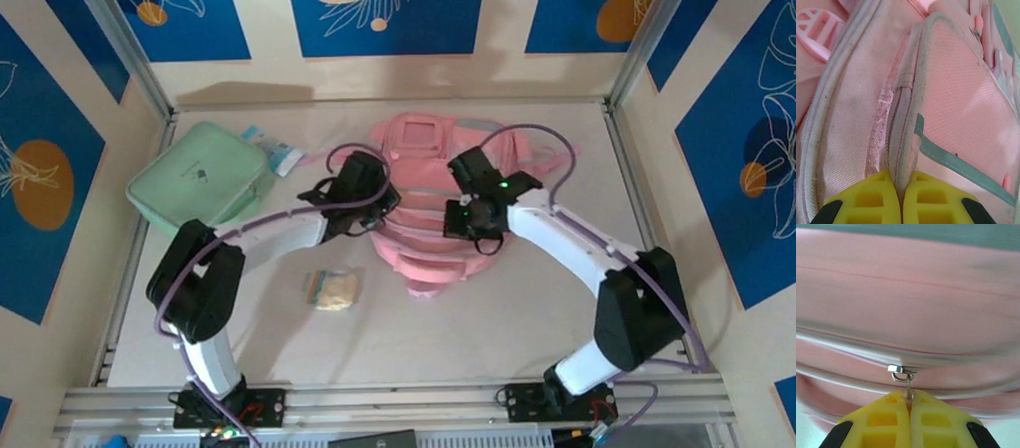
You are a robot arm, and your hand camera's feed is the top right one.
Q1. depth of pixel 902,168
Options: 0.04 metres | 0.08 metres
A1. 0.08 metres

Q2. Pixel 872,212 further away than pixel 902,162?
Options: No | Yes
A2. No

Q3. What's the depth to pixel 857,190?
Options: 0.14 metres | 0.03 metres | 0.30 metres | 0.07 metres
A3. 0.07 metres

Q4. Tell me the distance between the camera and pixel 915,192.
Options: 0.14 metres | 0.07 metres | 0.03 metres | 0.02 metres
A4. 0.07 metres

